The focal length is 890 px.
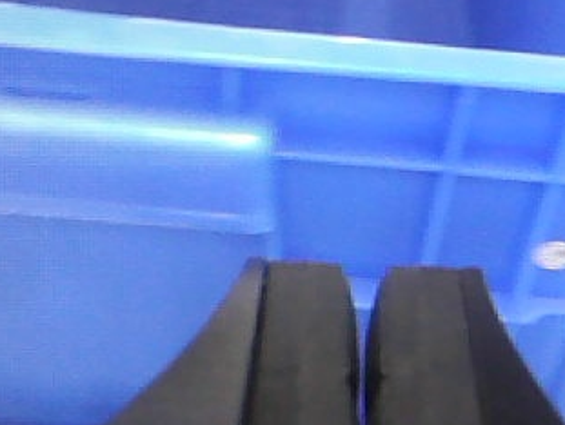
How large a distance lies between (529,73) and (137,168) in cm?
9.4

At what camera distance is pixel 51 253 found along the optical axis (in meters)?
0.246

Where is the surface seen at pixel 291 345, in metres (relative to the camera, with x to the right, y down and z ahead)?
(0.001, 0.015, 0.105)

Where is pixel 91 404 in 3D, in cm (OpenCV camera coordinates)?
(-6.0, 6.0, 29.7)

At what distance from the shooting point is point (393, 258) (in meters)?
0.253

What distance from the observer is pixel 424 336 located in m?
0.106

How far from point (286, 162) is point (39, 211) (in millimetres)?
61

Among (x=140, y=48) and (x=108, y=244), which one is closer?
(x=140, y=48)

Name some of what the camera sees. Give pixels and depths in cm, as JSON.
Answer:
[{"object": "large empty blue bin", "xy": [227, 62], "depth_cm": 19.9}]

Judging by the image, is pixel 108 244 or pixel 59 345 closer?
pixel 108 244

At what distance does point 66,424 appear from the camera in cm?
30.7

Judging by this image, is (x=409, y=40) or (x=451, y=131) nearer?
(x=451, y=131)

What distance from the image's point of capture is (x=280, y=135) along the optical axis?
0.219 metres

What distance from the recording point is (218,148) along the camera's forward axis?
0.210 meters

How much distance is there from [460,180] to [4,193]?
11.2cm

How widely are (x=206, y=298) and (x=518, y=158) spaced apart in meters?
0.095

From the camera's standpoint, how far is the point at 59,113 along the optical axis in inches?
8.32

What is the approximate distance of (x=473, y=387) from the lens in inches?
3.80
